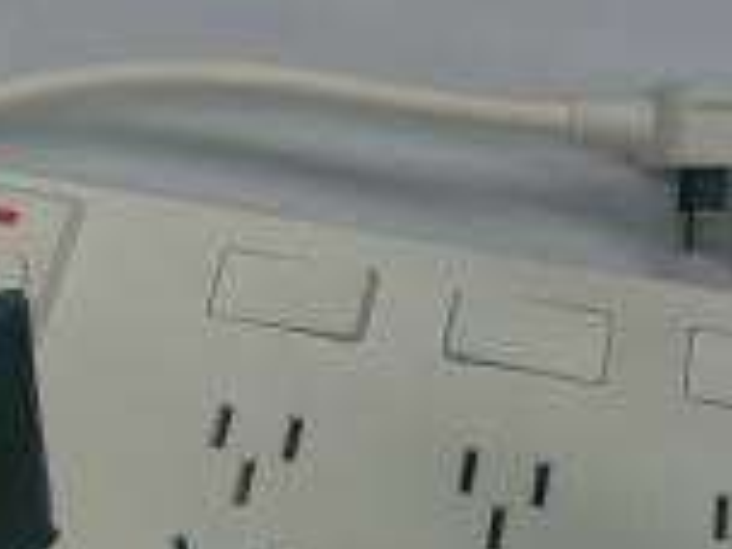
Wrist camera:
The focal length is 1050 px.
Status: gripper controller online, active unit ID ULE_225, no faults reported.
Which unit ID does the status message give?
ULE_225
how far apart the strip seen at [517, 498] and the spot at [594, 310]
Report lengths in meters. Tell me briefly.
Roughly 0.037 m in a straight line.
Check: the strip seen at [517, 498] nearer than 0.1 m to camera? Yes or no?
No.
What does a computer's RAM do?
It temporarily holds data and programs in use.
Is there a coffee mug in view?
No, there is no coffee mug in view.
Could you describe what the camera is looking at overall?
A pale power strip with dark slots and rectangular outlines lies at an angle on a grey surface. A light-coloured cable runs behind it to a block with a dark and metallic end at the right. A dark shape also pokes in at the lower left.
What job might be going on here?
It looks like something to do with plugging a cable into the power strip, though the photo alone doesn't confirm it.
